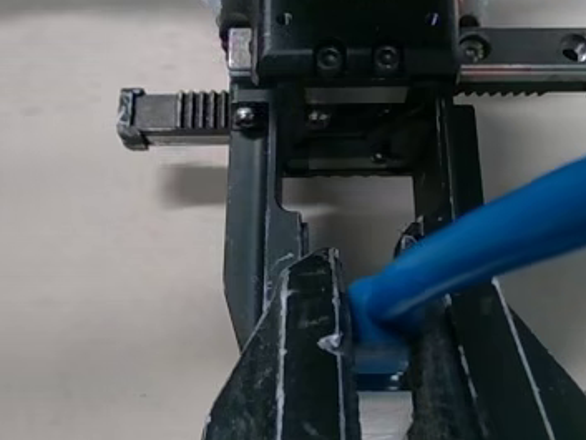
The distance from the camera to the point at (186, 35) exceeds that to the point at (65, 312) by 1.7 inches.
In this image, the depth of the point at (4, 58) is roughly 7.1 inches.
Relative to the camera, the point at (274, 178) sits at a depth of 4.5 inches.
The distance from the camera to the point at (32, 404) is 5.2 inches.
